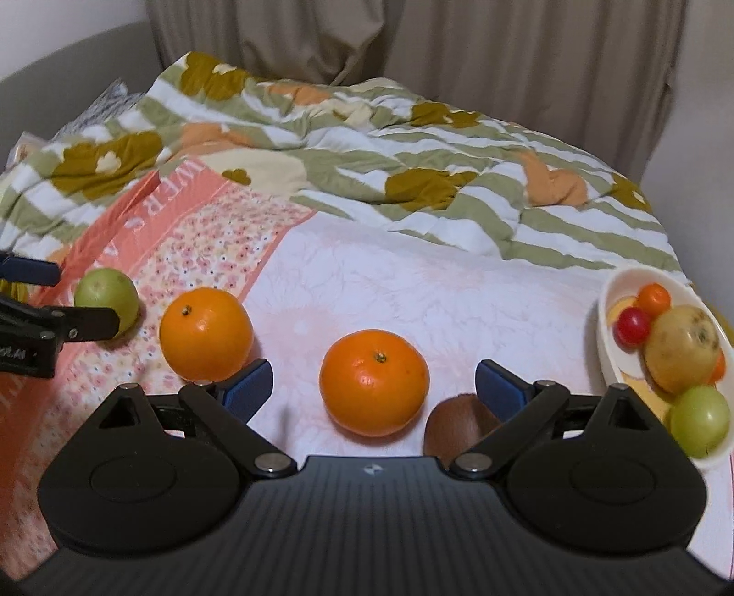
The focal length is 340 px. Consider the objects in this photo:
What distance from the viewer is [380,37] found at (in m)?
1.011

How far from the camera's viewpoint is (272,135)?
0.771 meters

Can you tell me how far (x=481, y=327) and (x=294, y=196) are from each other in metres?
0.496

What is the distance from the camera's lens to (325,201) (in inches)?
24.58

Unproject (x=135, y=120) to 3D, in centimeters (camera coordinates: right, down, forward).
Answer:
(-68.8, -46.9, 73.9)

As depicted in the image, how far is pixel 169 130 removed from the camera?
0.722 m

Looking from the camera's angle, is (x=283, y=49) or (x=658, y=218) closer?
(x=658, y=218)

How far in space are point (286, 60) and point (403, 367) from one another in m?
1.301

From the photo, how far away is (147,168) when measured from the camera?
69.8 cm

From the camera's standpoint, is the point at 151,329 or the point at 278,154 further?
the point at 278,154

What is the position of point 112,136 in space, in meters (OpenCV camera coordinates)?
(-0.723, -0.406, 0.688)

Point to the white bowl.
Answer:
(608, 321)

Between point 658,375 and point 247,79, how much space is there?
108.2cm

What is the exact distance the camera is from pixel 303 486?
0.050 metres

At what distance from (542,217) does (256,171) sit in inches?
24.05

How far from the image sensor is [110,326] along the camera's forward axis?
5.90 inches

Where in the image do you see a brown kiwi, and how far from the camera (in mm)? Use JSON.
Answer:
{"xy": [452, 429], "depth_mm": 150}

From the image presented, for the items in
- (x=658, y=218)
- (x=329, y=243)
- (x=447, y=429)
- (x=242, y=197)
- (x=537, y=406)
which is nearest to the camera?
(x=537, y=406)

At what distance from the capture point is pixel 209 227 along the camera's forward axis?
28.7cm
